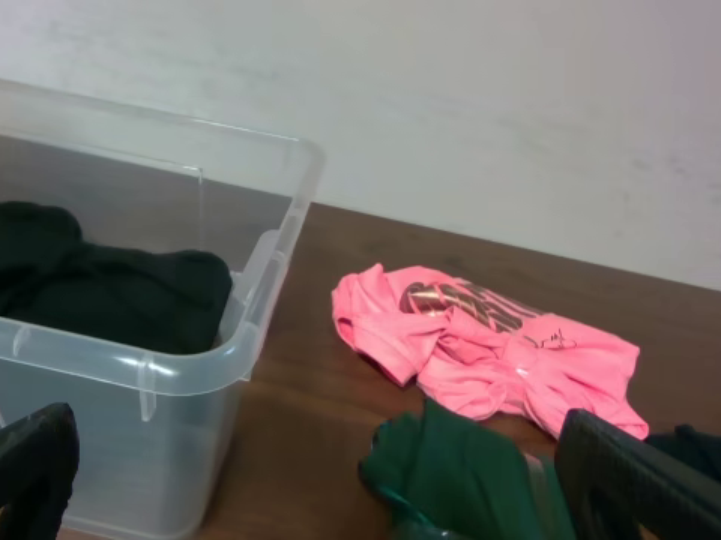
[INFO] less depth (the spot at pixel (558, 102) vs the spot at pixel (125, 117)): the spot at pixel (125, 117)
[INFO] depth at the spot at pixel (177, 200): 15 in
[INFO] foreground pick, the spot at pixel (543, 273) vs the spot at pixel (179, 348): the spot at pixel (179, 348)
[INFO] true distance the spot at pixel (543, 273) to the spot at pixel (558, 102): 8 in
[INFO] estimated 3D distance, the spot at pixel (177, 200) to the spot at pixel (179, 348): 7 in
